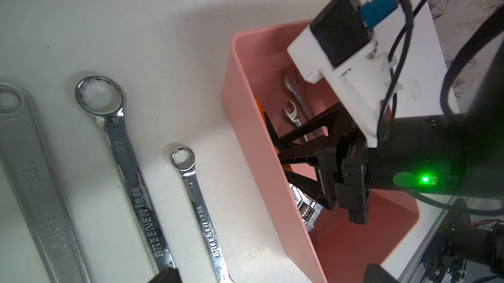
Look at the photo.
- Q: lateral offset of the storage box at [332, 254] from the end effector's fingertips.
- 7.0 centimetres right
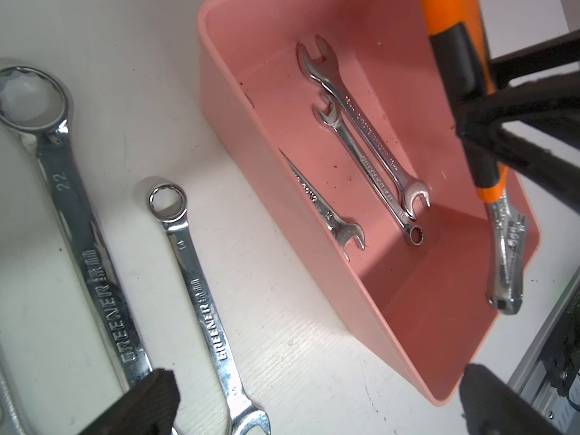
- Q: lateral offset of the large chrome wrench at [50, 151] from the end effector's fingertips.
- 14.2 centimetres left
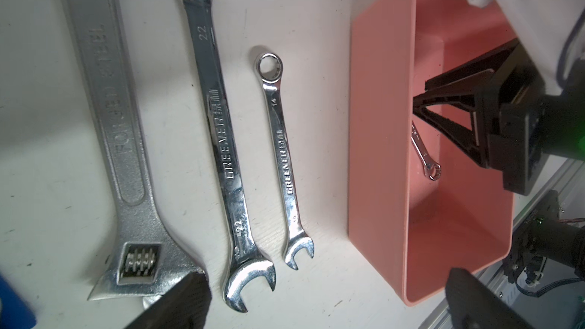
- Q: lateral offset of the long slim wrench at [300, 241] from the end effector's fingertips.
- 2.7 centimetres left
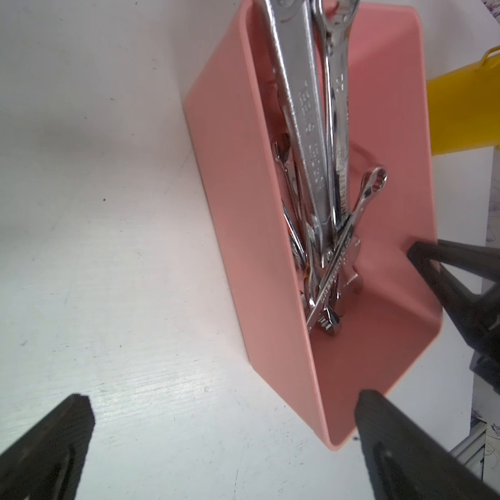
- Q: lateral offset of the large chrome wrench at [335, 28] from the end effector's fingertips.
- 5.7 centimetres right
